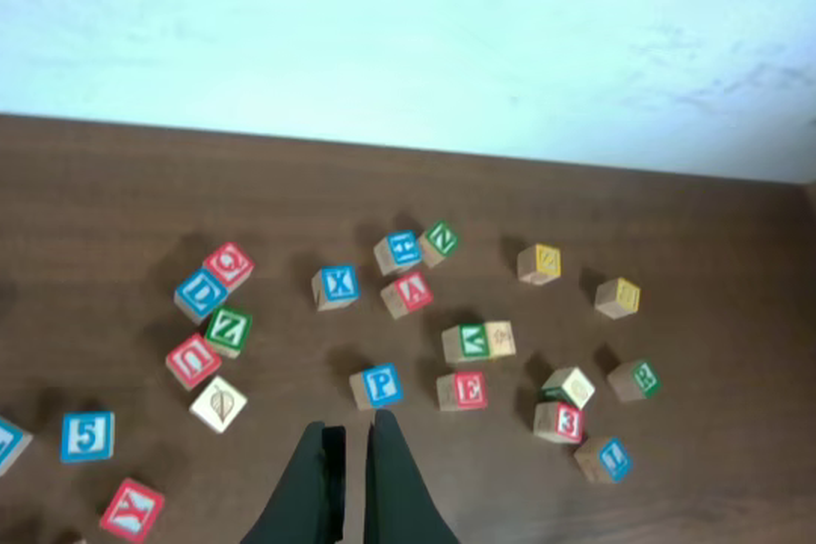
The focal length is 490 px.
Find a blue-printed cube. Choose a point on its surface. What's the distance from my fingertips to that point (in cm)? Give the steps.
Where the fingertips would meet: at (332, 446), depth ~ 9.5 cm
Blue-printed cube: at (86, 428), depth ~ 33.4 cm
Forward = object depth - fingertip depth = 33.4 - 9.5 = 23.9 cm
Right of the fingertips ~ -17.1 cm
Down from the fingertips ~ 7.3 cm
Straight-line distance = sqrt(forward**2 + right**2 + down**2) = sqrt(23.9**2 + (-17.1)**2 + 7.3**2) = 30.3 cm
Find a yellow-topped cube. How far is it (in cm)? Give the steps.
Location: (617, 293)
Opposite edges: (618, 278), (618, 318)
Size in pixels = 318 - 278 = 40 px
Physical size ~ 4.6 cm
Depth = focal length * physical size / size in pixels = 490 * 4.6 / 40 = 56.4 cm
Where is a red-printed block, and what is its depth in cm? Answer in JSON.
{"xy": [130, 516], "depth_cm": 32.6}
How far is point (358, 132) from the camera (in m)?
0.51
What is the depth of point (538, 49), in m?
0.41
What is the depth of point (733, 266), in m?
0.67
